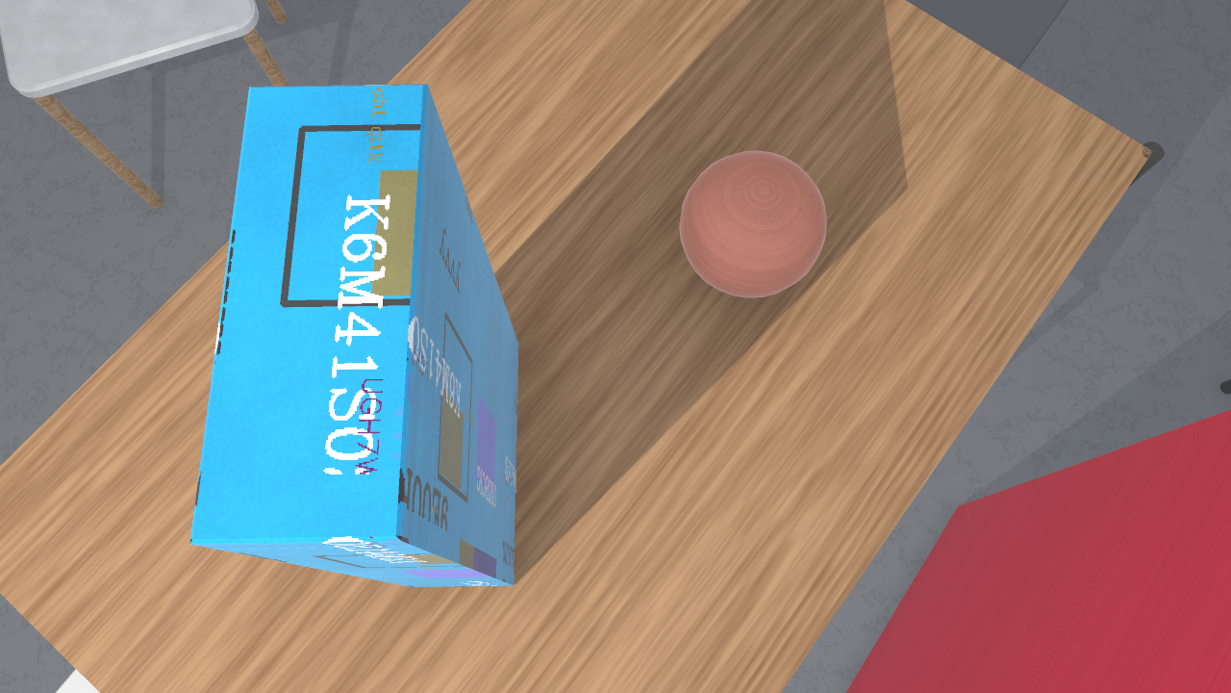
> For this image, is the camera closer to the box seen at (x=360, y=351) or not, when compared with the ball seen at (x=753, y=224)? Return a boolean.
true
> For this image, is the camera closer to the spot at (x=385, y=151) or not, when compared with the spot at (x=575, y=346)? Return a boolean.
true
> For this image, is the camera closer to the spot at (x=133, y=653) or not, when compared with the spot at (x=52, y=680)? Return a boolean.
true
> For this image, is the camera closer to the spot at (x=334, y=192) or not, when compared with the spot at (x=977, y=176)? Return a boolean.
true
> Guess how far the spot at (x=170, y=420) is from the lens. Round it. Spell it out.
thirty-five centimetres
> Can you measure the ball seen at (x=753, y=224) to the box seen at (x=360, y=351)? Round it. Spell it out.
eighteen centimetres
> What's the as-the-crow-flies distance from the spot at (x=52, y=680) to the spot at (x=977, y=176)? Round it. Spell it out.
one hundred ninety-one centimetres
